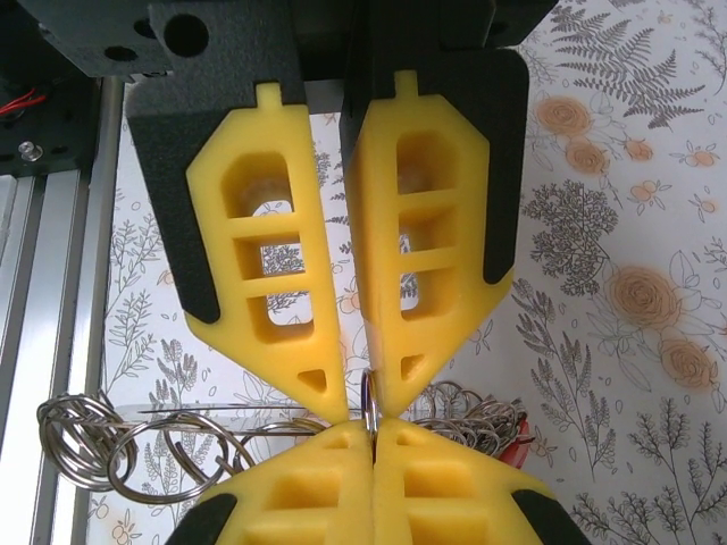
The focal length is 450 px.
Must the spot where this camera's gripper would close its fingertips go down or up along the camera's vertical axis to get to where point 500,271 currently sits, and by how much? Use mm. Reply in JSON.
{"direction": "up", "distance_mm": 36}

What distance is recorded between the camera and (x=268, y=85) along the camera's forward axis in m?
0.071

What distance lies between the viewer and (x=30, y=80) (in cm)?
30.8

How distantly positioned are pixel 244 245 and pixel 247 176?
13mm

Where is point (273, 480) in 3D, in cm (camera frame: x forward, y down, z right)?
(6.8, 3.2, -1.4)

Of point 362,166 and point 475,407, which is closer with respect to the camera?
point 362,166

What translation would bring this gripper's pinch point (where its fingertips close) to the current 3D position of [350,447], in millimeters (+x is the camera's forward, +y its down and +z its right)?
(-15, -5, -4)

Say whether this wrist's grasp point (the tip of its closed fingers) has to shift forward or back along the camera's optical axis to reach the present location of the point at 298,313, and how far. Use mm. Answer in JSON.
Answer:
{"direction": "forward", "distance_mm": 161}

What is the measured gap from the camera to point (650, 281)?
0.263m

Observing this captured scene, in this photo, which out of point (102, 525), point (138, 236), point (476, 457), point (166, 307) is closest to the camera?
point (476, 457)

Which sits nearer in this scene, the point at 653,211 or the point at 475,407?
the point at 475,407

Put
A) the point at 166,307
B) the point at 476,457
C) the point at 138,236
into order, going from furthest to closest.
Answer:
the point at 138,236 → the point at 166,307 → the point at 476,457

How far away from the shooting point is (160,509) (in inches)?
8.17

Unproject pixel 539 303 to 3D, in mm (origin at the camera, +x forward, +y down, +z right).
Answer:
(256, 18, 100)

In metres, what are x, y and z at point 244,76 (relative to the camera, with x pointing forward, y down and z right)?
(0.070, -0.031, -0.019)

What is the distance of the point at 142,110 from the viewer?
7.0 cm

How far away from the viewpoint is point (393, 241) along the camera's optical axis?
0.083 metres

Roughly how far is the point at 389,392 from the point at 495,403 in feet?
0.504

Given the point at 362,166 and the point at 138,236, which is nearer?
the point at 362,166

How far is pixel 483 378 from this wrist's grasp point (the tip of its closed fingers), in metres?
0.157

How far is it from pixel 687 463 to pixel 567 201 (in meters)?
0.161

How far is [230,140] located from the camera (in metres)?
0.073

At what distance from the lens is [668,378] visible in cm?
23.6

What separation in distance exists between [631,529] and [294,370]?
0.674 ft

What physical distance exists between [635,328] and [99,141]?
371 mm

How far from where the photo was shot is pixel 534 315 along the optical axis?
253mm

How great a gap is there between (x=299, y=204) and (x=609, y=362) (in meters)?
0.226
